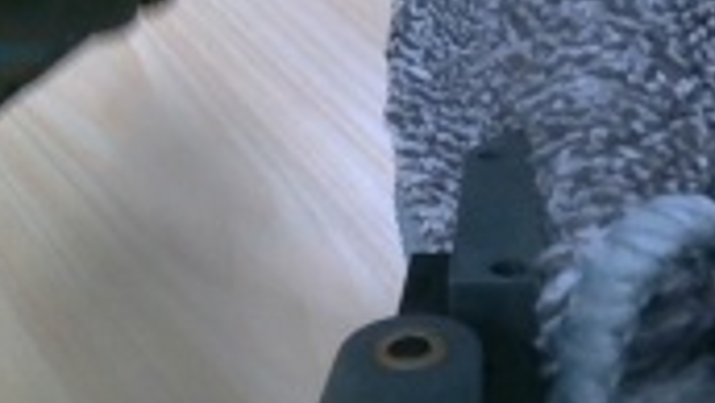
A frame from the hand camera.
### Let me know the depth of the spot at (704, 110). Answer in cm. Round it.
The spot at (704, 110) sits 9 cm from the camera.

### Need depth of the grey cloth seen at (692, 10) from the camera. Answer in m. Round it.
The grey cloth seen at (692, 10) is at a depth of 0.10 m.

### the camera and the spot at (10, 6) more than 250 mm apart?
no

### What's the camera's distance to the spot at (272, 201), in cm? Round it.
The spot at (272, 201) is at a depth of 27 cm.

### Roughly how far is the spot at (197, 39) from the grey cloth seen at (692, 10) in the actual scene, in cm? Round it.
In the real scene, the spot at (197, 39) and the grey cloth seen at (692, 10) are separated by 24 cm, point to point.

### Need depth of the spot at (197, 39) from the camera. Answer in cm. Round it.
From the viewpoint of this photo, the spot at (197, 39) is 32 cm away.

